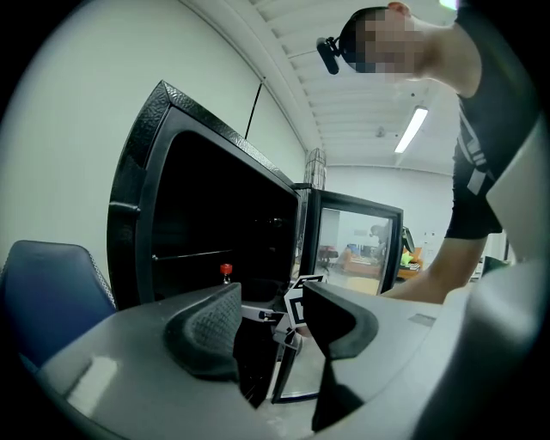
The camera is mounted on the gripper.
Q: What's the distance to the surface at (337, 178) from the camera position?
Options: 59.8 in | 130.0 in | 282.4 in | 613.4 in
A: 130.0 in
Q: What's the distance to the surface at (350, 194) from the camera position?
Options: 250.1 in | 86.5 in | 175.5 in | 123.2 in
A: 123.2 in
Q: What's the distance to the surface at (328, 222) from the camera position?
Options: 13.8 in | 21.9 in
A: 13.8 in
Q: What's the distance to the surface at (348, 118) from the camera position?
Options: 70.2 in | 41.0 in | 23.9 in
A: 70.2 in
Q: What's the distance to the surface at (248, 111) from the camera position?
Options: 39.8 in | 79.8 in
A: 39.8 in
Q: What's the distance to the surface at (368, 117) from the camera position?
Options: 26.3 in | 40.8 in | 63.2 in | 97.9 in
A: 63.2 in
